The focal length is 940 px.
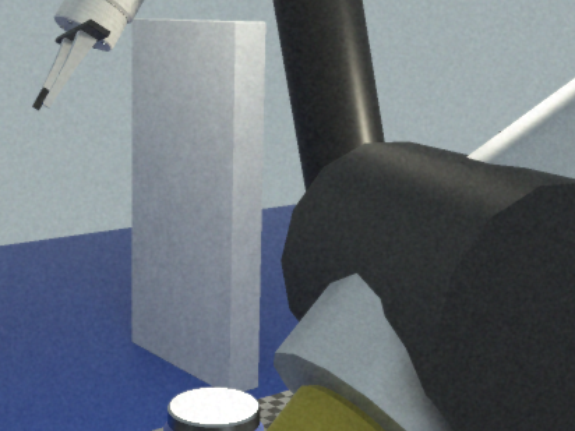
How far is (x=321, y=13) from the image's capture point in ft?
2.68

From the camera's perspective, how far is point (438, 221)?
0.33 meters

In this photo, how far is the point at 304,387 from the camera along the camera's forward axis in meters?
0.35

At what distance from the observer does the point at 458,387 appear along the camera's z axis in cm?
32.0

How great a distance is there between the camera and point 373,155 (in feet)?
1.31

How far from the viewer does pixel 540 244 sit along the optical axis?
0.33 m
